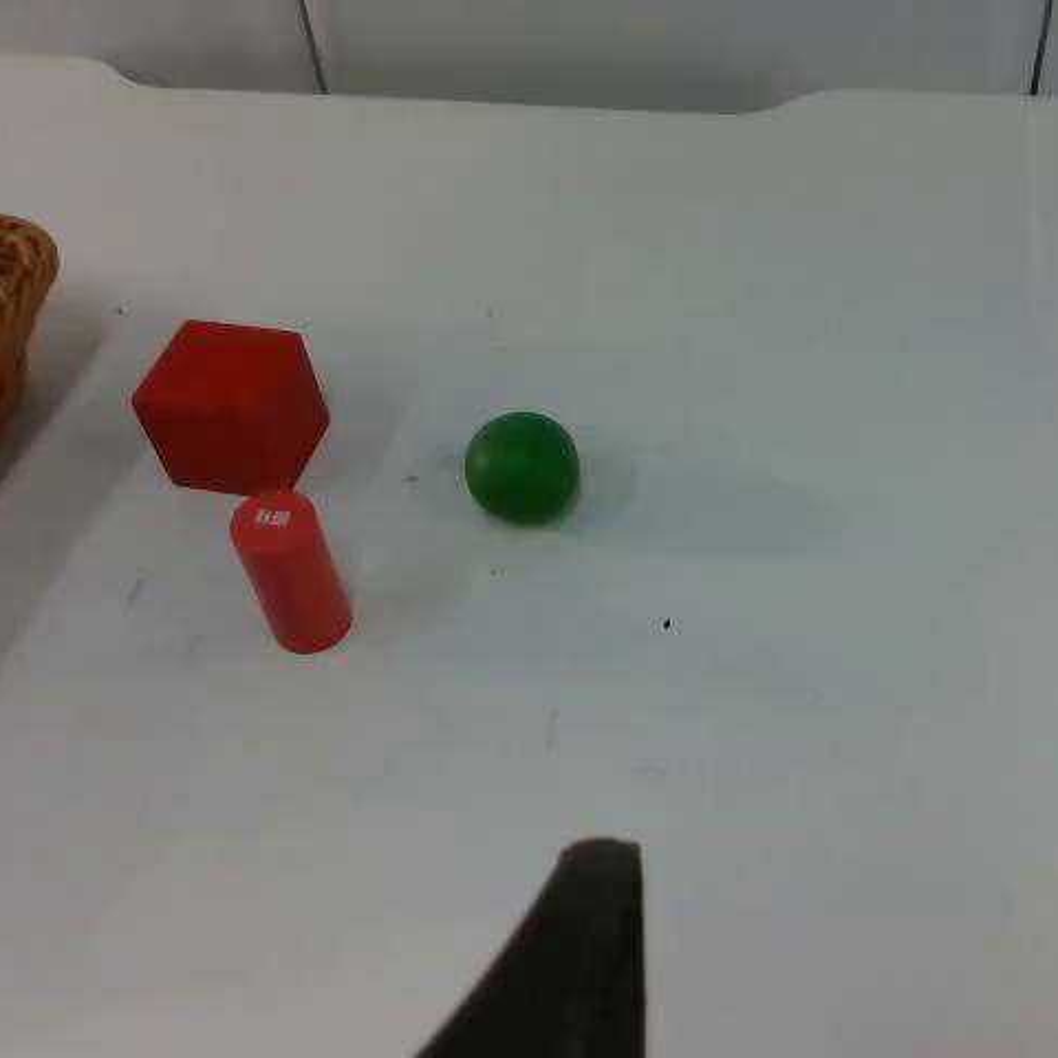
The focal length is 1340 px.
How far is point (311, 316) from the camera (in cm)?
62.2
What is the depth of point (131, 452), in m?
0.565
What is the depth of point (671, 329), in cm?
61.1
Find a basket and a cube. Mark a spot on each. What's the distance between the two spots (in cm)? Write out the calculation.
Basket: at (31, 281), depth ~ 54.2 cm
Cube: at (232, 413), depth ~ 50.7 cm
Difference across the image ~ 10.8 cm
Depth difference = 54.2 - 50.7 = 3.5 cm
Straight-line distance = sqrt(difference across the image**2 + depth difference**2) = sqrt(10.8**2 + 3.5**2) = 11.4 cm
